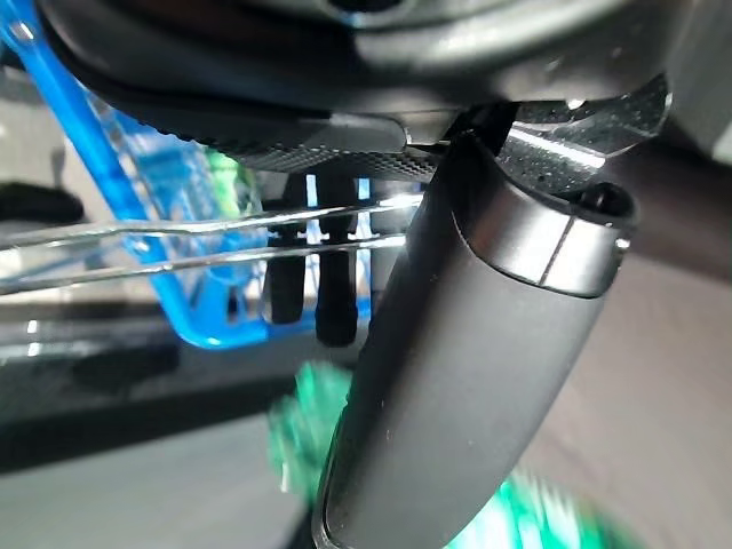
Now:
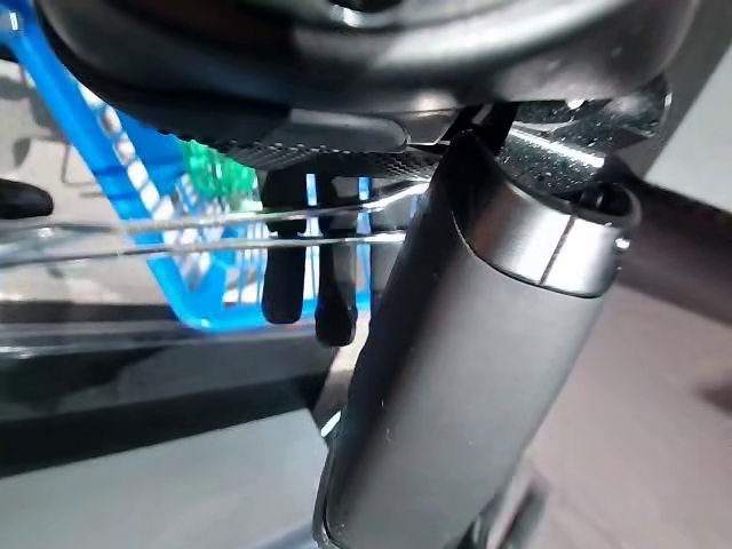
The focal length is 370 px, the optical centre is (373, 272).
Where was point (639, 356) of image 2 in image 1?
[698, 354]
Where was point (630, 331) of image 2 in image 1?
[688, 326]
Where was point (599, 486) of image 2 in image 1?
[650, 492]
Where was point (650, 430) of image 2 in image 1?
[709, 435]
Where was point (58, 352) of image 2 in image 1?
[96, 352]
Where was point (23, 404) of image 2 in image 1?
[67, 400]
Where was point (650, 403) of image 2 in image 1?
[710, 405]
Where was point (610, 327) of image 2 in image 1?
[663, 322]
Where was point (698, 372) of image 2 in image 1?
out of view
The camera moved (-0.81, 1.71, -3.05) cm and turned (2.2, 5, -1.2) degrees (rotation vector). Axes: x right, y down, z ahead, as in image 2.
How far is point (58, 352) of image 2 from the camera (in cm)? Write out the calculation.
Same point in image 1: (96, 352)
Lens distortion: small
Corrected for the turn = (96, 352) rotated by (-2.2, -5, 1.2) degrees = (37, 367)
Disparity in x = 37 - 58 = -21 px
Pixels from centre = 37 - 373 = -336 px
Depth = (focal length · move right - pixels from centre · move ahead) / disparity = (370 · (-0.81) - (-336) · (-3.05)) / (-21) = (-299.7 - 1024.8) / (-21) = -1324.5 / (-21) = 63.1 cm
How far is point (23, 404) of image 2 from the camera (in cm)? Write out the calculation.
Same point in image 1: (67, 400)
Lens distortion: small
Corrected for the turn = (67, 400) rotated by (-2.2, -5, 1.2) degrees = (0, 420)
Disparity in x = 0 - 23 = -23 px
Pixels from centre = 0 - 373 = -373 px
Depth = (focal length · move right - pixels from centre · move ahead) / disparity = (370 · (-0.81) - (-373) · (-3.05)) / (-23) = (-299.7 - 1137.65) / (-23) = -1437.35 / (-23) = 62.5 cm
